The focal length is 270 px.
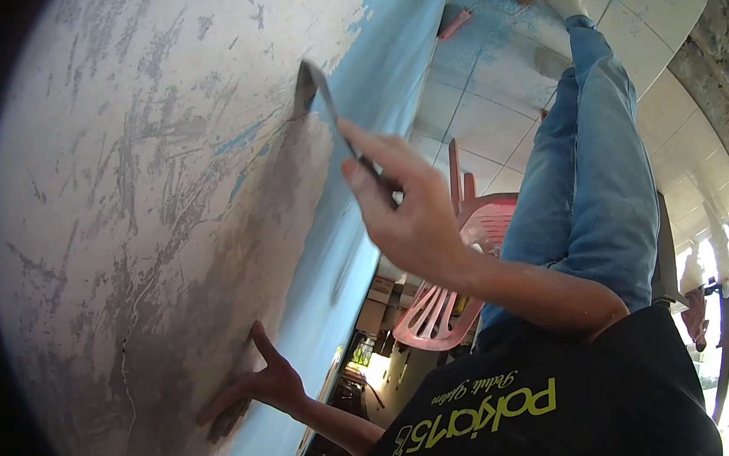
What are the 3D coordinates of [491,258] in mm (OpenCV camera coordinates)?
(106, 26, 208)

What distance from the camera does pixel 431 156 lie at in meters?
1.248

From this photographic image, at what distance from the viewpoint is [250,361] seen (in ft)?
0.984

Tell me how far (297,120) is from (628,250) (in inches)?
16.34

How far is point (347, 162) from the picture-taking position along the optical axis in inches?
8.05

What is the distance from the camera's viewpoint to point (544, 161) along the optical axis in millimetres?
464

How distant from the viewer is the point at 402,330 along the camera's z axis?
0.760m

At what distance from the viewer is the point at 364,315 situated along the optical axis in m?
3.529

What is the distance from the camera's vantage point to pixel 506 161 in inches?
42.16

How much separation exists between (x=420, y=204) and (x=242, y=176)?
0.420ft

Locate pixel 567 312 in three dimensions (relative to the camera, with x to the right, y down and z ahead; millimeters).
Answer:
(189, 82, 190)

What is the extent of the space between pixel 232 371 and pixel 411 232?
255mm

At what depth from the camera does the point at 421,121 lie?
42.27 inches

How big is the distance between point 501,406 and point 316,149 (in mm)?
305

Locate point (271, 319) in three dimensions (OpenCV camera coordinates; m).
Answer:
(-0.130, 0.124, 0.339)

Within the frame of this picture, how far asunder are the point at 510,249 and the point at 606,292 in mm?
248

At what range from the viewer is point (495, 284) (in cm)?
19.4
